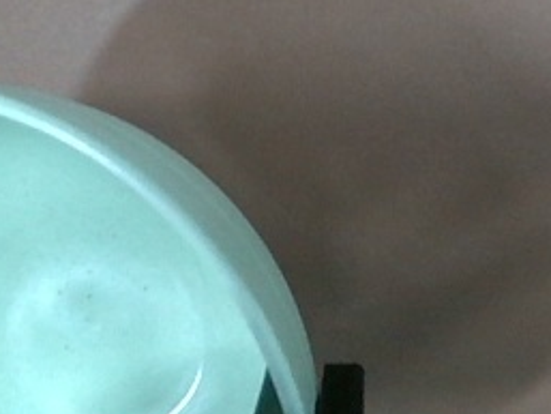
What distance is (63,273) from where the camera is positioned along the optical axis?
0.665ft

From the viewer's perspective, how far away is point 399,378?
0.220 m

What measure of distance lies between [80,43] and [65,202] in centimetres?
4.6

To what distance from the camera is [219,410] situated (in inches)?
8.01

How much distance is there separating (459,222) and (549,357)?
41mm

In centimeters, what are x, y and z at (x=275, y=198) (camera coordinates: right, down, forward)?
(0.0, -0.3, 21.2)

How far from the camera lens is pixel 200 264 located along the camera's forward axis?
19.5cm

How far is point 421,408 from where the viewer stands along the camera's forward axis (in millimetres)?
221

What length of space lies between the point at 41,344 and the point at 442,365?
9.8 centimetres

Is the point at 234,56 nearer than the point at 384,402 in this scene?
Yes

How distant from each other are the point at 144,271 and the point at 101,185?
0.081ft

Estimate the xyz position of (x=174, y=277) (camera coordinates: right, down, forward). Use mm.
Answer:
(-23, 16, 198)

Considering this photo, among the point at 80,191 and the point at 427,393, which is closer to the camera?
the point at 80,191

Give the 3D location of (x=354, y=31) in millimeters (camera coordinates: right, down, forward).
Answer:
(19, -41, 190)

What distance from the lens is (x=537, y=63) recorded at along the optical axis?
18.0 cm

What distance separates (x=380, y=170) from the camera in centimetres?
20.1

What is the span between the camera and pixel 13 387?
0.211m

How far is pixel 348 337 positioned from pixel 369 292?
0.047 feet

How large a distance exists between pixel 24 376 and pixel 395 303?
9.1cm

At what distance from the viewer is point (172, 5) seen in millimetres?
202
